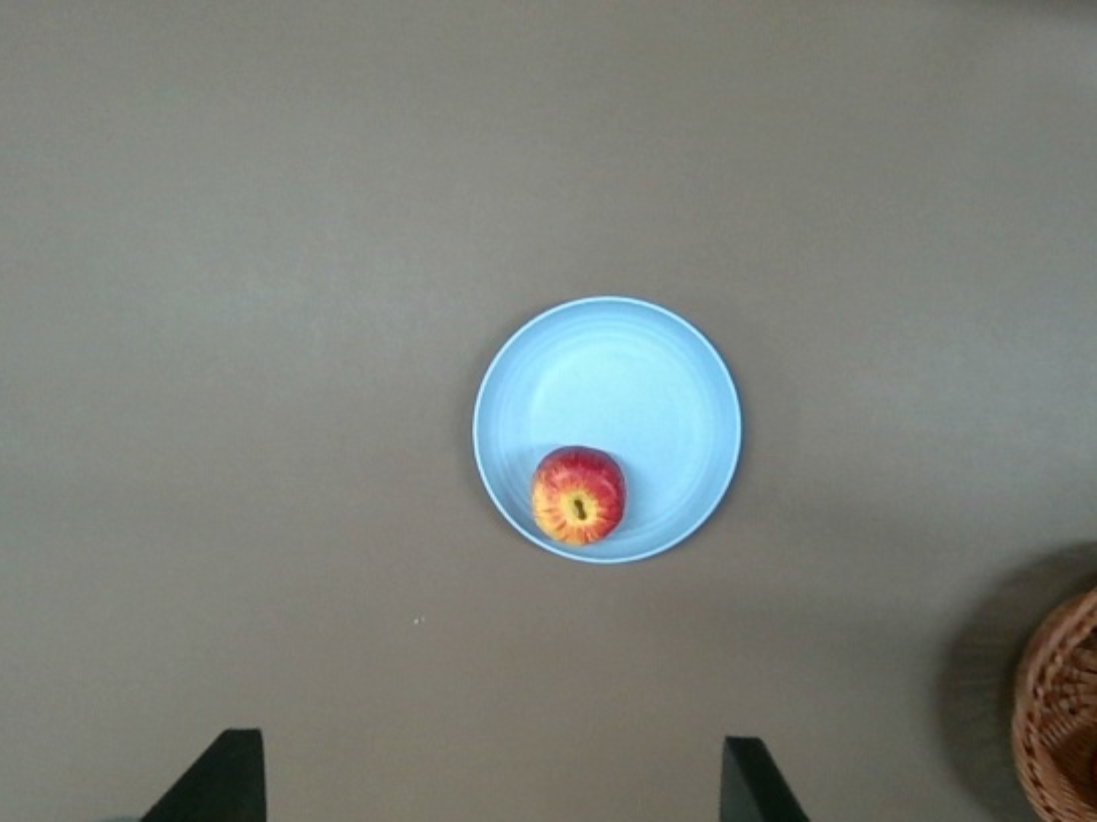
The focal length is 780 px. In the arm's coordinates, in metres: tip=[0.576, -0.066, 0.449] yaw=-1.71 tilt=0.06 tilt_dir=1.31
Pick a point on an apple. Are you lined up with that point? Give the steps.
Apple: pixel (579, 481)
Where the gripper would land: (563, 531)
Offset right in the image ~ 0.012 m
Offset up in the image ~ 0.037 m
Image right, in the arm's axes = (cos(yaw), sin(yaw)) = (cos(-1.71), sin(-1.71)) = (-0.139, -0.990)
Image up, in the arm's axes = (-sin(yaw), cos(yaw)) = (0.990, -0.139)
Move = offset right * image right + offset up * image up = 0.012 * (-0.139, -0.990) + 0.037 * (0.990, -0.139) = (0.035, -0.017) m
Target = tip + move = (0.576, -0.066) + (0.035, -0.017) = (0.611, -0.083) m
Distance to move = sqrt(0.035**2 + (-0.017)**2) = 0.039 m
Lined up (within 0.02 m)? 0.039 >= 0.02, so no
